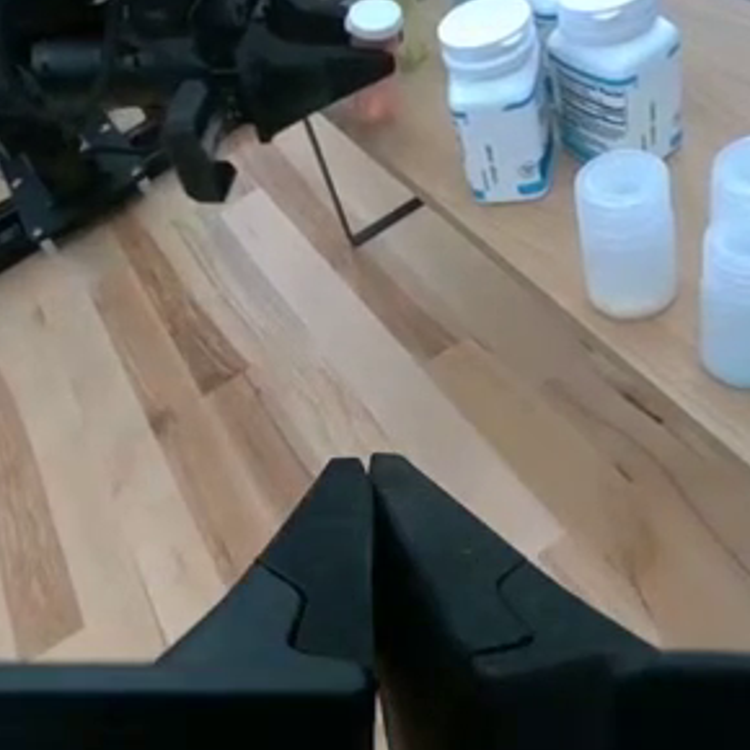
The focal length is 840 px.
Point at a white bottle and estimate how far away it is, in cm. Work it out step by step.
Pixel: (616, 71)
Endpoints: (549, 60), (676, 57)
Apparent size = √((676 − 549)² + (60 − 57)²) = 127 px
True size ≈ 5.1 cm
Depth = focal length × true size / apparent size = 840 × 5.1 / 127 = 33.7 cm
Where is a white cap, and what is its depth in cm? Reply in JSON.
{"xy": [376, 19], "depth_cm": 42.9}
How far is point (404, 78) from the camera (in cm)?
49.6
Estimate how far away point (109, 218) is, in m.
0.799
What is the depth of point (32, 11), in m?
0.434
